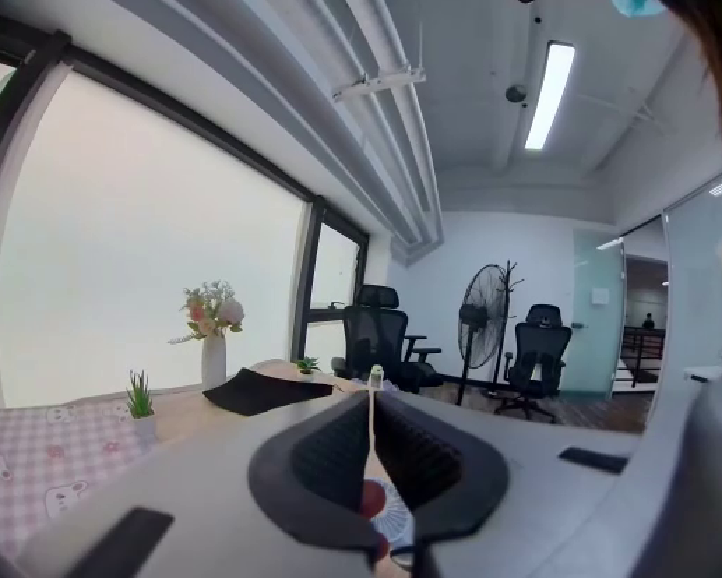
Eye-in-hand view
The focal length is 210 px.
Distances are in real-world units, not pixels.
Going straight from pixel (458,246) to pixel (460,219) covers 430 millimetres.
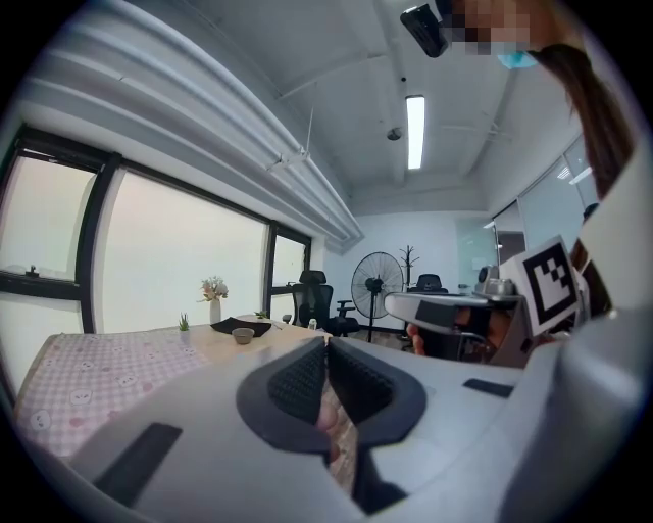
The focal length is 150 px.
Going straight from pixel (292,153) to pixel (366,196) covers 2851 millimetres.
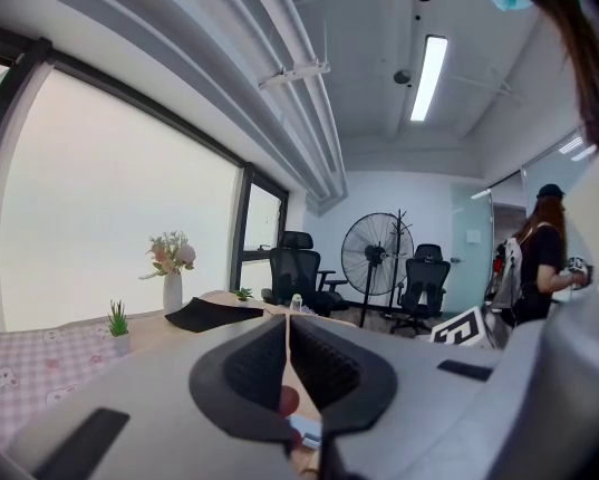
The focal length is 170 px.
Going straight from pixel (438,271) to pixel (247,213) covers 2241 millimetres.
